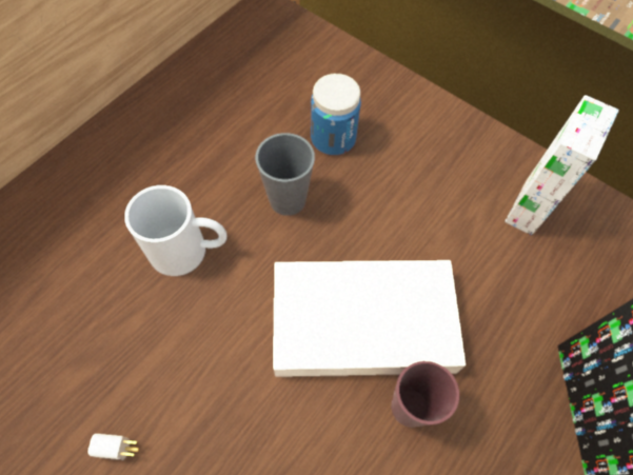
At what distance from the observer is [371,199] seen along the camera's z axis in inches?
29.64

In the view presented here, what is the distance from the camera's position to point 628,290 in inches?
27.31

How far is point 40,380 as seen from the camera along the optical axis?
0.623 metres

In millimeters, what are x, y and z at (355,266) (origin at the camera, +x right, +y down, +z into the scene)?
(49, 38, 657)

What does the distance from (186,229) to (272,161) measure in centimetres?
15.8

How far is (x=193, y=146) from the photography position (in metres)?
0.790

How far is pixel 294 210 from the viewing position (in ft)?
2.379

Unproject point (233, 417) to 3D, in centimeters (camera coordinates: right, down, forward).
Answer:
(-10.0, 21.5, 60.7)

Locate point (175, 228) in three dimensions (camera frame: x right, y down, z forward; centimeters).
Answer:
(-19.6, -1.3, 72.0)

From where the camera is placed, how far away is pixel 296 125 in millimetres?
813

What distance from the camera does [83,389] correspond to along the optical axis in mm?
619

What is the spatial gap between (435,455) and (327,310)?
0.696 ft

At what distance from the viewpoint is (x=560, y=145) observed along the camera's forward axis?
0.584 meters

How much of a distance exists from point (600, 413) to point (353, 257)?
1.134 feet

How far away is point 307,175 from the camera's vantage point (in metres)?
0.653

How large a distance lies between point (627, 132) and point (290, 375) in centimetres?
66.9
